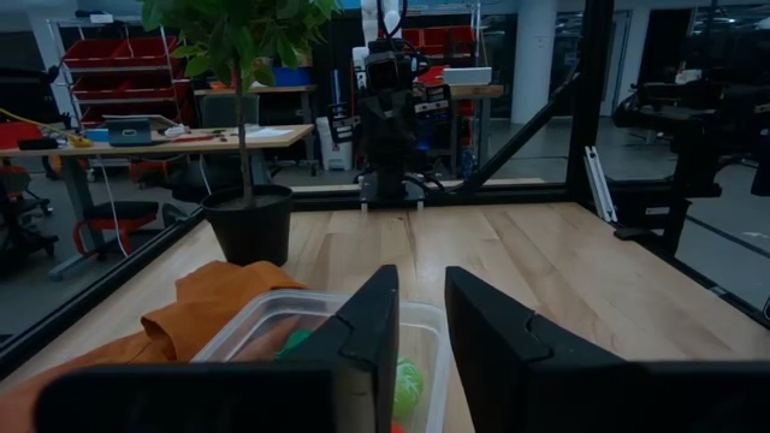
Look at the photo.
Q1. Depth reading at the orange cloth seen at x=218, y=289 (cm)? Round it. Tell me briefly.
A1. Measured from the camera, the orange cloth seen at x=218, y=289 is 41 cm away.

Q2. quick check: the orange cloth seen at x=218, y=289 left or right of the tool tip
Tell me briefly.
A2. Horizontally, the orange cloth seen at x=218, y=289 is offset from the gripper to the left.

